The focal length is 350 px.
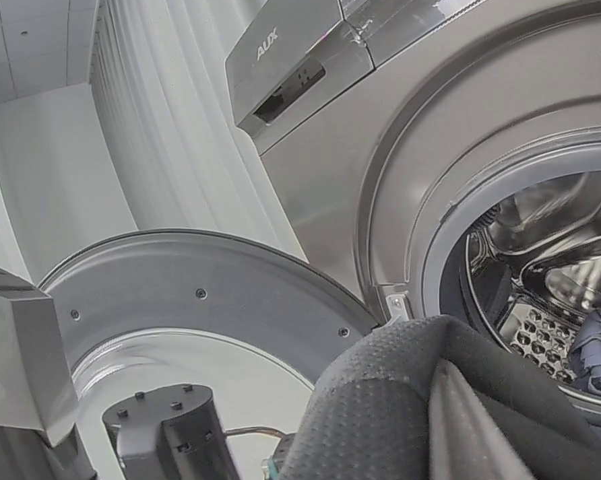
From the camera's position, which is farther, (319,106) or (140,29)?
(140,29)

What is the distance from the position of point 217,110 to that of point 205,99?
4.61 inches

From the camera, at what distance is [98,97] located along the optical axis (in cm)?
377.8

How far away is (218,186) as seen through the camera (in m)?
1.733

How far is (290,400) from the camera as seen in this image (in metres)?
0.329

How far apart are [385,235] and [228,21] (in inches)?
48.01

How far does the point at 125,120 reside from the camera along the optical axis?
290.9 centimetres

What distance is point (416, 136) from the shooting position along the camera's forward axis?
230 mm

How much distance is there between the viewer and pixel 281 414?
332mm

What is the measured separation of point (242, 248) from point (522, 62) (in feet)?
0.876

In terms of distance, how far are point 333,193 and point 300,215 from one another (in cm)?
7.2

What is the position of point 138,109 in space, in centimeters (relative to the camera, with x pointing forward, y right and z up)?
(248.5, -124.1, 90.1)

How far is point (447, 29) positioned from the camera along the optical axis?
6.46 inches

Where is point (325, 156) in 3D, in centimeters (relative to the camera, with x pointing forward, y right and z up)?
(30.7, 2.0, 7.3)

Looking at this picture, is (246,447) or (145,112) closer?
(246,447)

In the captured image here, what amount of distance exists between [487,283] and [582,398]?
0.761 ft

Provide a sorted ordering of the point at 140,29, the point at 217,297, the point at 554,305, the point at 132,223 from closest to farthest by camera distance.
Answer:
the point at 217,297 → the point at 554,305 → the point at 140,29 → the point at 132,223

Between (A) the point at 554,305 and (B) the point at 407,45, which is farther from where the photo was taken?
(A) the point at 554,305

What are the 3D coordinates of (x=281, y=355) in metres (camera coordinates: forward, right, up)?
(0.323, -0.019, -0.104)

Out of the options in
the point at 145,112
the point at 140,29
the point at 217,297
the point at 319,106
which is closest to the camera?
the point at 319,106

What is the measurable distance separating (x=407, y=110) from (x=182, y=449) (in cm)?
23.0

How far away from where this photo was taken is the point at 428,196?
24.9cm

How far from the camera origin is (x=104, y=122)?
12.340ft
